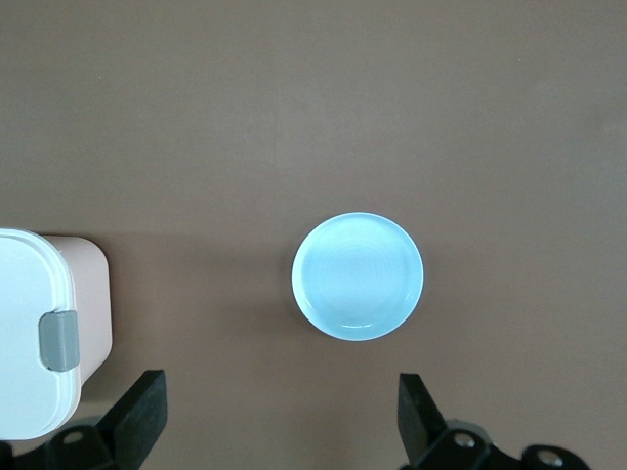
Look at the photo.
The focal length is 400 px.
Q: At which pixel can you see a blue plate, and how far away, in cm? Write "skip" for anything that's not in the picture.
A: <357, 275>, 57.3 cm
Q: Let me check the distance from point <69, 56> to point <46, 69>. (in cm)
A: roughly 3.6 cm
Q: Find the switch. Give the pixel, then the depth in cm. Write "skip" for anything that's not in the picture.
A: skip
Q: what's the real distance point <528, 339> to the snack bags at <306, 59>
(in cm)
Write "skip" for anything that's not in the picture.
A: skip
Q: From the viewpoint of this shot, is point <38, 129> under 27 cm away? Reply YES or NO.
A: NO
